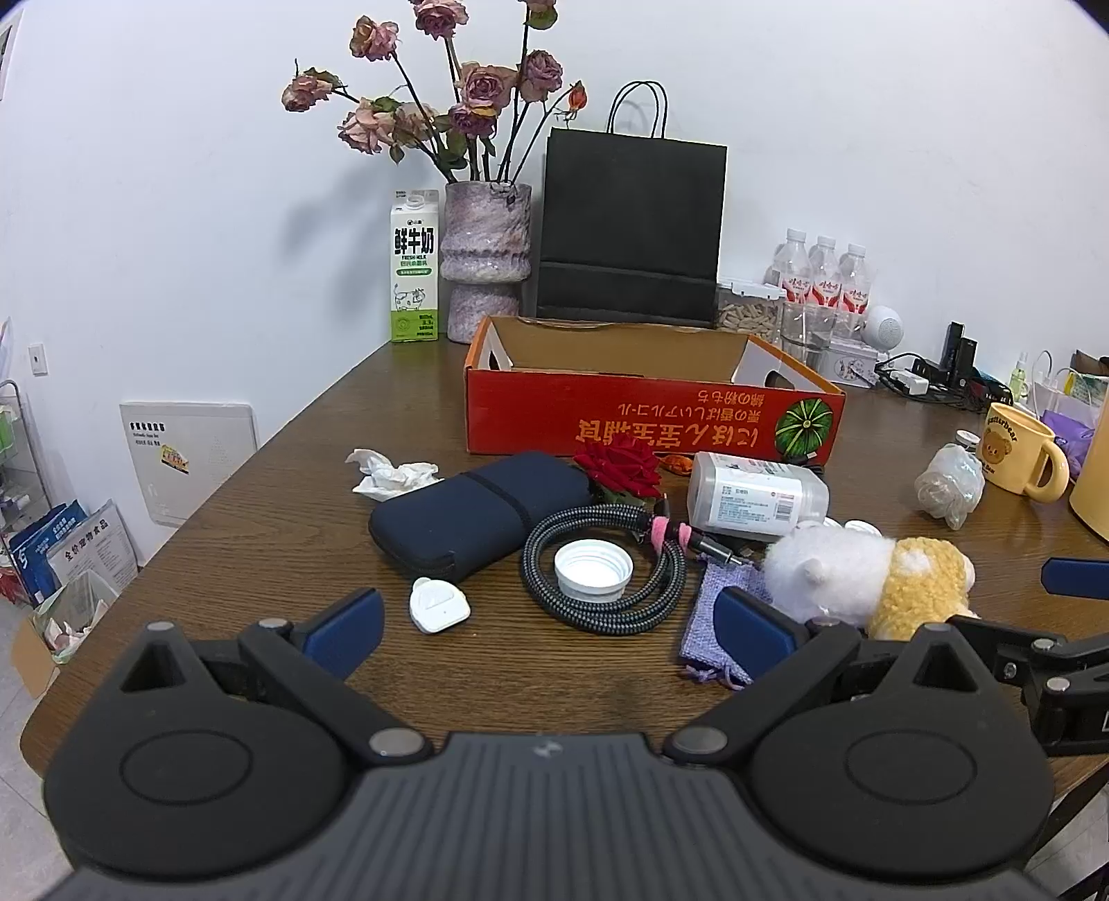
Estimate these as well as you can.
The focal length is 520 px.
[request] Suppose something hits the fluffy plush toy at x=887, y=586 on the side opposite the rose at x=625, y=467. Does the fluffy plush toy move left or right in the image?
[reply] left
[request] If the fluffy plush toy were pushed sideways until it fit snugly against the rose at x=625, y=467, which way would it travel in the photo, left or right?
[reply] left
